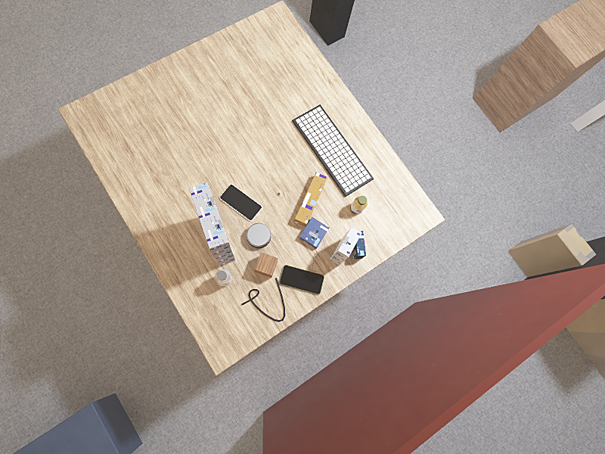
Out of the keyboard seen at (x=333, y=150) and the bottle seen at (x=223, y=278), closest to the camera is the bottle.
Out of the surface at (x=105, y=175) and the surface at (x=128, y=50), closest to the camera is the surface at (x=105, y=175).
Relative to the camera, the box seen at (x=359, y=247) sits at a depth of 4.7 ft.
The photo places the surface at (x=323, y=177) at a depth of 5.0 ft.
From the viewpoint of this photo, the surface at (x=211, y=107) is 5.2 ft away.
Measured in 3D, the distance from the box seen at (x=359, y=247) to the surface at (x=306, y=282) is 0.7 ft.
